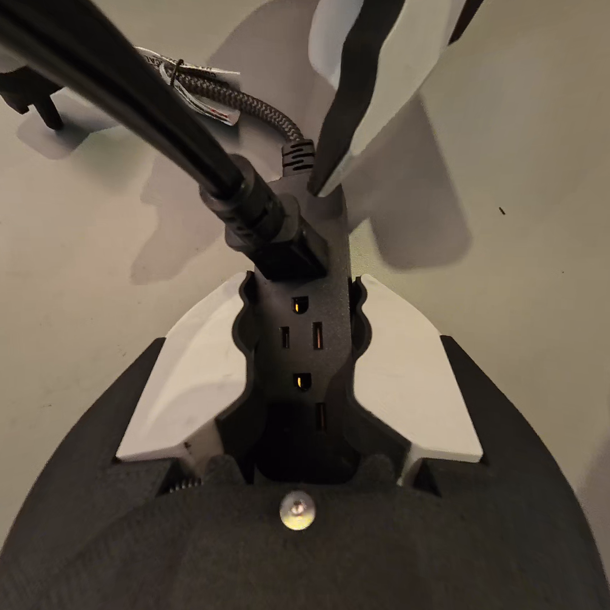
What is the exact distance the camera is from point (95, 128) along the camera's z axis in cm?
16.5

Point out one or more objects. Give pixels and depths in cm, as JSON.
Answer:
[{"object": "power strip", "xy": [304, 344], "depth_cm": 11.5}]

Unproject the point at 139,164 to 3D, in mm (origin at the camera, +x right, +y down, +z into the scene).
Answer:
(-88, -75, 161)

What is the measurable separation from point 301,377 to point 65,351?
4.42 inches

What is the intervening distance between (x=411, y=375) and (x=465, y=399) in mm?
13

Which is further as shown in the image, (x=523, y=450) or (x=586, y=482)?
(x=586, y=482)

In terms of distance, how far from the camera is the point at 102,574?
0.146 ft

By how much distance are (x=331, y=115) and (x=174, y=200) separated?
0.321 feet

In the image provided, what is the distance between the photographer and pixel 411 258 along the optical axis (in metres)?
0.151

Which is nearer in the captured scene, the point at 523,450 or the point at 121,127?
the point at 523,450

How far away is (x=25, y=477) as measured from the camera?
0.132 m

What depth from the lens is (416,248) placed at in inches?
5.97

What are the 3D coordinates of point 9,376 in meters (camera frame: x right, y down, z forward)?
(-0.134, 0.032, 0.140)

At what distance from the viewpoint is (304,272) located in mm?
113

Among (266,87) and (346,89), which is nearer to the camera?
(346,89)

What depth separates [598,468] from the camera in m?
0.131

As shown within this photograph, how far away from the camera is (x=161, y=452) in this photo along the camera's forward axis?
0.063 meters

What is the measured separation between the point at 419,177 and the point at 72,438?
17.4cm
